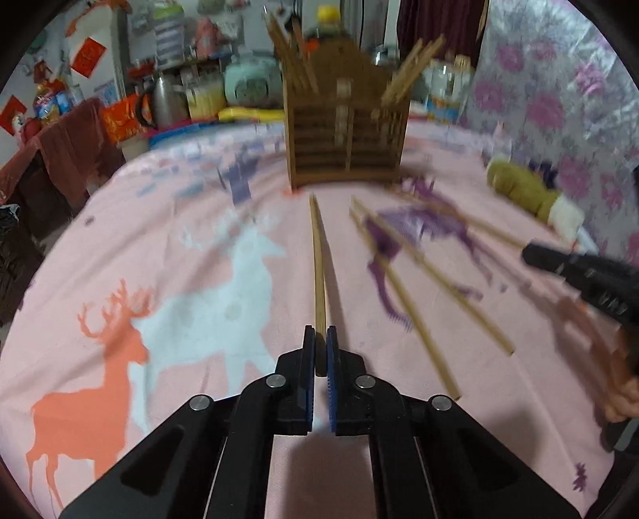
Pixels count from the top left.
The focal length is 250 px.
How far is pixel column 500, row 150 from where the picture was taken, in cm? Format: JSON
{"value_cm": 52.0}

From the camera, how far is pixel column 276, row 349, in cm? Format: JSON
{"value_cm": 14.4}

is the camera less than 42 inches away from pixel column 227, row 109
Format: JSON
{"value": true}

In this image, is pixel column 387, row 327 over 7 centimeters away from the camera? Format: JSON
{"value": true}

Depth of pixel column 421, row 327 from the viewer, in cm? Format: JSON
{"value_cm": 15.7}

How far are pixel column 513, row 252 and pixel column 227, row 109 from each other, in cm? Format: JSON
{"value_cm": 97.2}

